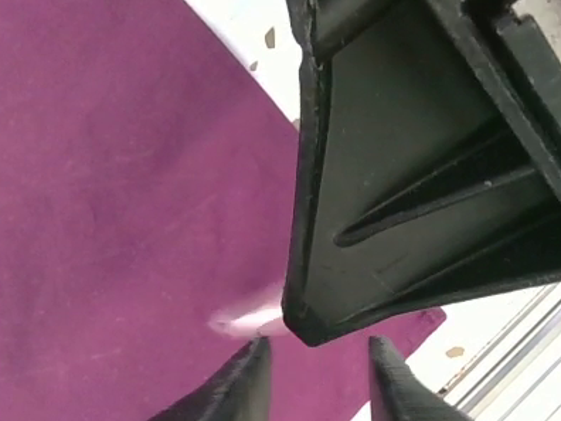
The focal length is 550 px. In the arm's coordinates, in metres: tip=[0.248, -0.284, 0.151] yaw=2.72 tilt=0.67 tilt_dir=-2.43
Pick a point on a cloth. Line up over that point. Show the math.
Cloth: at (91, 165)
Where the gripper would land: (241, 238)
Gap right in the image ≈ -0.064 m
Gap up in the image ≈ 0.038 m
Image right, in the arm's axes = (cos(yaw), sin(yaw)) = (cos(2.72), sin(2.72)) = (-0.912, 0.409)
Image up, in the arm's axes = (-sin(yaw), cos(yaw)) = (-0.409, -0.912)
Move = gap right * image right + gap up * image up = -0.064 * (-0.912, 0.409) + 0.038 * (-0.409, -0.912) = (0.043, -0.061) m
New position = tip + move = (0.248, -0.284) + (0.043, -0.061) = (0.291, -0.345) m
Length of the move = sqrt(0.043^2 + (-0.061)^2) = 0.075 m
Lined up already (within 0.02 m)? 0.075 >= 0.02, so no
